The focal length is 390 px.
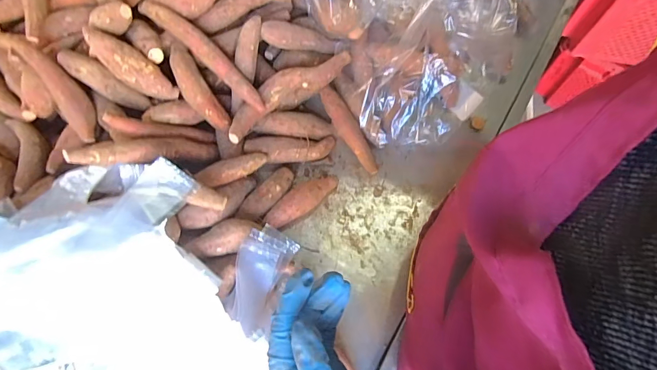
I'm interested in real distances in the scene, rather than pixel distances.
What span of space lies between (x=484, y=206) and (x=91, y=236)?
370mm

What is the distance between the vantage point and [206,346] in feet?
1.45

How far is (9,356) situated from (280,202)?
0.32 metres

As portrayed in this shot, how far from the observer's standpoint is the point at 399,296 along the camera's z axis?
1.592ft

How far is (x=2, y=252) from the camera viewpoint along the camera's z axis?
380 mm

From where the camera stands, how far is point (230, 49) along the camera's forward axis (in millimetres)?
527

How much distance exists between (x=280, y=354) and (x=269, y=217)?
0.784 ft

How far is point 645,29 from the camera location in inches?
42.26

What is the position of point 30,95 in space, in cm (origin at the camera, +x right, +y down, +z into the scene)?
(-36.8, -11.0, 47.6)

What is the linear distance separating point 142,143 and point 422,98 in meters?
0.35

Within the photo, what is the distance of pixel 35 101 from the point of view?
480mm

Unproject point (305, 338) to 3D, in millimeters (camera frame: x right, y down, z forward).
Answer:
(-15, 99, 250)

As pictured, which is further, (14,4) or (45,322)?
(14,4)

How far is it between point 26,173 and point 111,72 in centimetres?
16.3

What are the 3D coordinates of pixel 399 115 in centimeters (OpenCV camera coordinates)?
(9.5, -9.3, 51.2)

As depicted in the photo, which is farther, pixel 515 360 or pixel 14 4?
pixel 14 4

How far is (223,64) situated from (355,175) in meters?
0.23

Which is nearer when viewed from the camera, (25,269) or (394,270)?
(25,269)

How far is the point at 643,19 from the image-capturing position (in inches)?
41.27

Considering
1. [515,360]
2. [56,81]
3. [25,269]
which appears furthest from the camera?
[56,81]

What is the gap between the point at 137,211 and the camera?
0.41m

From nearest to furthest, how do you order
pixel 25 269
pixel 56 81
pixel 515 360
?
1. pixel 515 360
2. pixel 25 269
3. pixel 56 81

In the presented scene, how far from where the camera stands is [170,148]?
0.46 m
